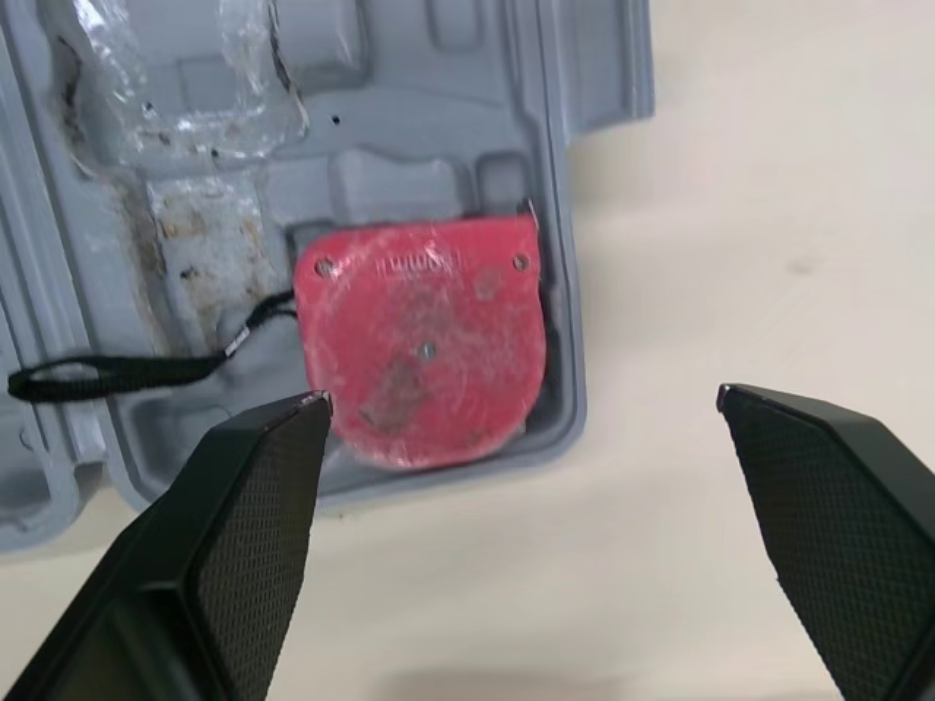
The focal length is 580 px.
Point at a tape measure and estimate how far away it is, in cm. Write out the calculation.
Pixel: (420, 338)
Endpoints: (413, 223), (434, 466)
Size in the image = √((434 − 413)² + (466 − 223)²) = 244 px
True size ≈ 6.1 cm
Distance from the camera = focal length × true size / size in the image = 580 × 6.1 / 244 = 14.5 cm
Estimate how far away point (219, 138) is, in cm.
14.3
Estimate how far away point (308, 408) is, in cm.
9.0
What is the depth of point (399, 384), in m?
0.143
